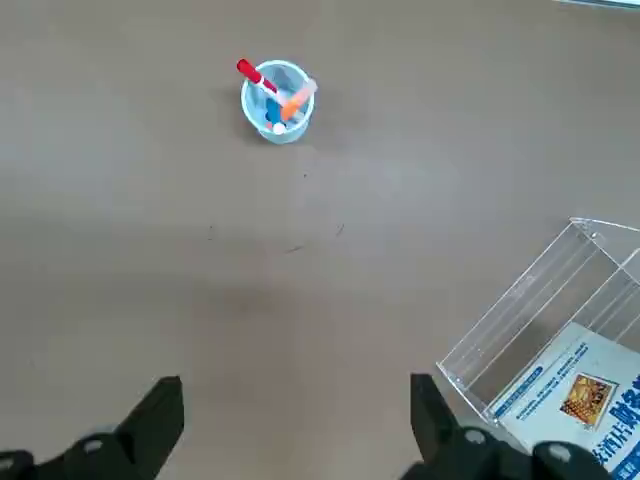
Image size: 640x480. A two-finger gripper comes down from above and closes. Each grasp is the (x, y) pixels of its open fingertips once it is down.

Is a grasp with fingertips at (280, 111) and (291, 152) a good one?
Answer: Yes

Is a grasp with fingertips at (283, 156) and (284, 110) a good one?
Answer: Yes

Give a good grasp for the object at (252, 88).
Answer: [[233, 103], [287, 53]]

